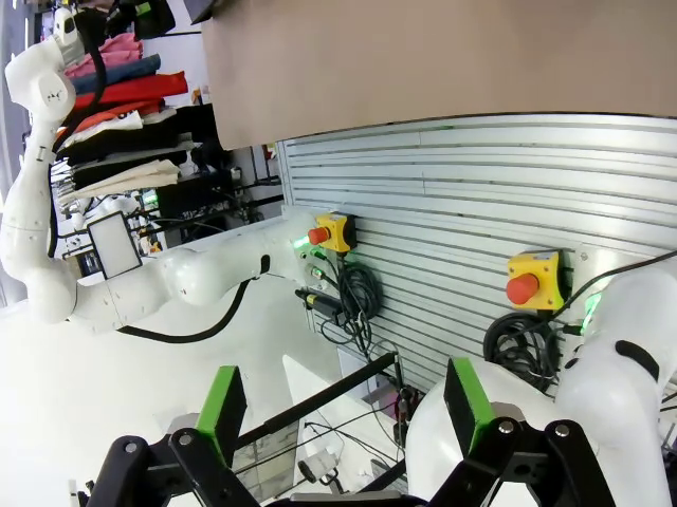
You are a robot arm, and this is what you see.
- Need depth of point (117, 92) from the camera. (in mm)
= 1565
- Estimate the camera's range to point (17, 231). (in mm)
= 545
- how far is point (584, 359) from point (376, 39) in real life
(in mm)
= 481
- How far does the camera sit from point (376, 39) in mm?
= 482
- Estimate depth: point (497, 217). (in mm)
= 585
- More than 550 mm between the camera and point (584, 359)?
= no
- Find the real distance, not the image one, between point (529, 326) and point (17, 231). (in mm)
= 935
- What's the 3D distance point (497, 217) to point (117, 92) in mm?
= 1844
